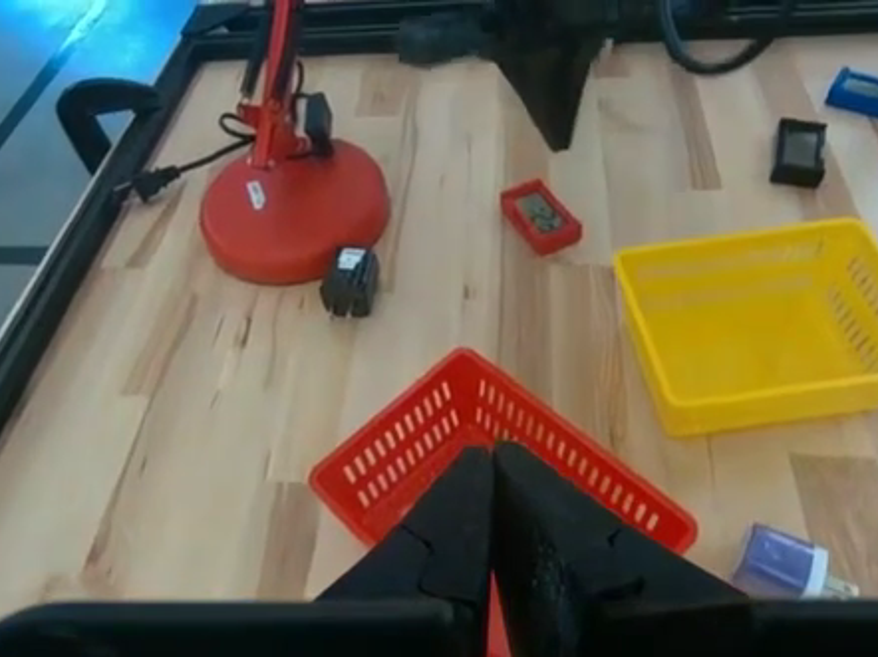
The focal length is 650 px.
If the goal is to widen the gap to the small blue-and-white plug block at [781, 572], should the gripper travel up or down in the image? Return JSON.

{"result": "up"}

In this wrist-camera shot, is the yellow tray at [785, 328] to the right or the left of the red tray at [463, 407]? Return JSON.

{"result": "right"}

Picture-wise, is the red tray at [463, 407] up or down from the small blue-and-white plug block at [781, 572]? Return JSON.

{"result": "up"}

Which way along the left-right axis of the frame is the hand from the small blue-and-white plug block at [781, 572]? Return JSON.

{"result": "left"}

